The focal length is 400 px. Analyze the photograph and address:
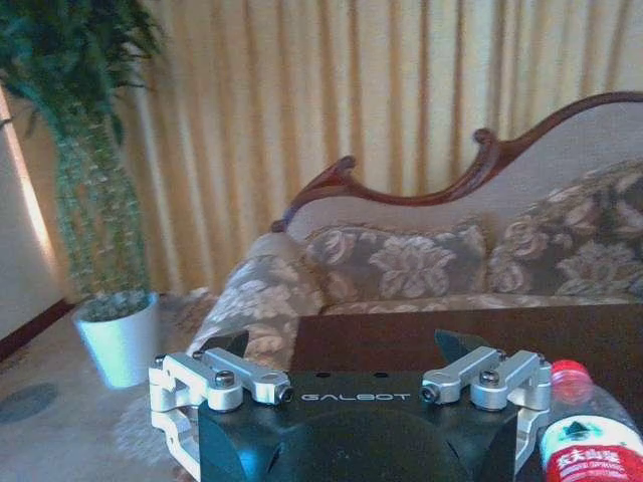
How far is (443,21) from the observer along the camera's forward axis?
1.90 meters

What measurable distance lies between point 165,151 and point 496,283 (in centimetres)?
178.2

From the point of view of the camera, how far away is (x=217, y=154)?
2170 millimetres

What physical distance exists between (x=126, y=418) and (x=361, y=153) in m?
1.65

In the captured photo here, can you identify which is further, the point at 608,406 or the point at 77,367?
the point at 77,367

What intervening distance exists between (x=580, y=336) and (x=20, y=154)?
2.65 meters

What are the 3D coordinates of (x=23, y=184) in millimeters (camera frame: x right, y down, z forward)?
(-1661, -346, 2179)

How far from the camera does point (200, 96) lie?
206.7cm

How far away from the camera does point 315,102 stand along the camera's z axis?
2.05 metres

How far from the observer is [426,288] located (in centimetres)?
143.3

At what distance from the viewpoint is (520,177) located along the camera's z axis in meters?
1.59

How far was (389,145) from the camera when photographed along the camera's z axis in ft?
6.91

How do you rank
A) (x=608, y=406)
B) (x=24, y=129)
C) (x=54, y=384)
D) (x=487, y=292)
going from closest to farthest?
(x=608, y=406), (x=487, y=292), (x=54, y=384), (x=24, y=129)

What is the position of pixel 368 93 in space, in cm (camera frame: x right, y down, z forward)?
(23.4, -78.7, 203.3)

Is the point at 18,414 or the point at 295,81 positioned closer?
the point at 18,414

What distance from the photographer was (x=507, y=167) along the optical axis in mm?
1614

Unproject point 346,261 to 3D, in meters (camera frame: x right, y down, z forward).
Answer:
(0.084, 0.054, 1.423)

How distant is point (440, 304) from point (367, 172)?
1.03 m

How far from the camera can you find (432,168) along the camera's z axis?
2138mm

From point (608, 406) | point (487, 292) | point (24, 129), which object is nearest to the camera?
point (608, 406)

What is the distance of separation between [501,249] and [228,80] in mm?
1555

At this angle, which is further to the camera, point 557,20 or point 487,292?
point 557,20

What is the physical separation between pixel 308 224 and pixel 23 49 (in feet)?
3.66
